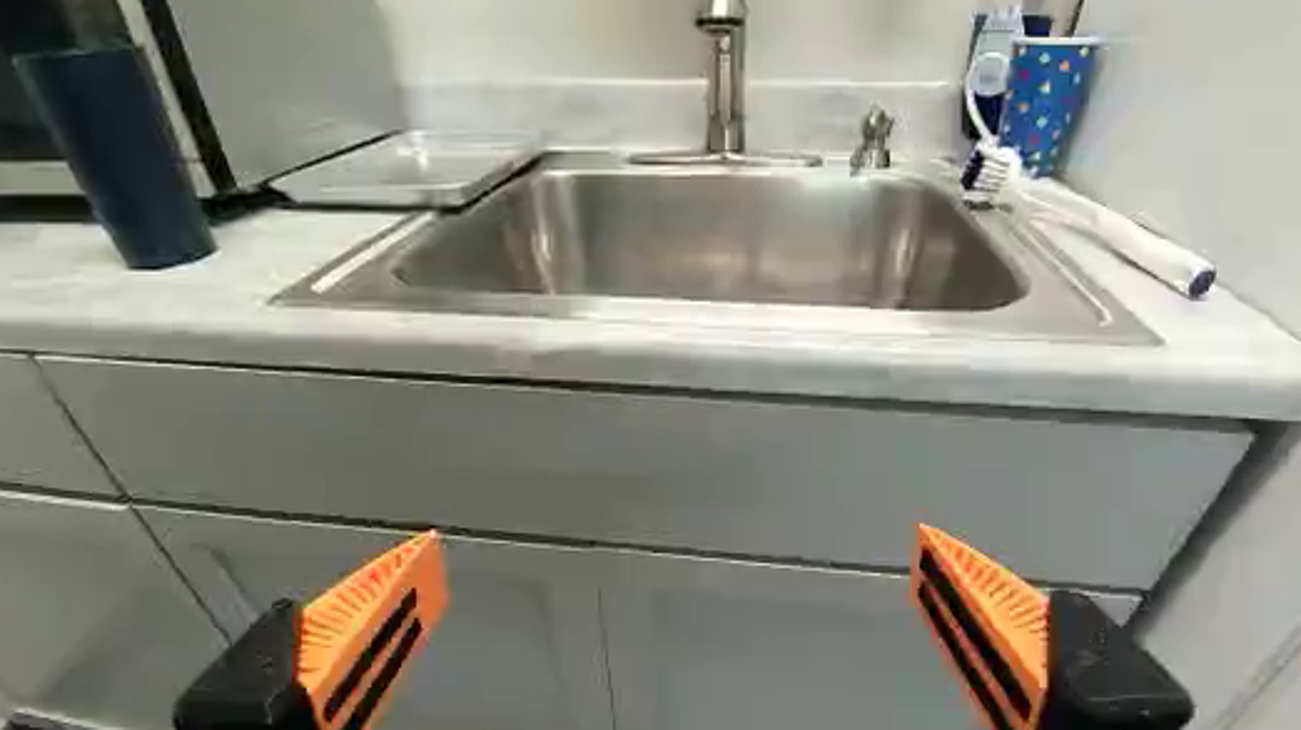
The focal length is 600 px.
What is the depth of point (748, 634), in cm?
55.0
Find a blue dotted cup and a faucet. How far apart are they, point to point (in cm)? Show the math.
Blue dotted cup: pixel (1053, 71), depth ≈ 63.3 cm
Faucet: pixel (719, 16), depth ≈ 72.2 cm
Offset across the image ≈ 37.2 cm
Depth offset = 72.2 - 63.3 = 8.9 cm
Total distance = sqrt(offset across the image^2 + depth offset^2) = sqrt(37.2^2 + 8.9^2) = 38.2 cm
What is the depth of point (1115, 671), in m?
0.113
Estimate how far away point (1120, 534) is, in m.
0.431
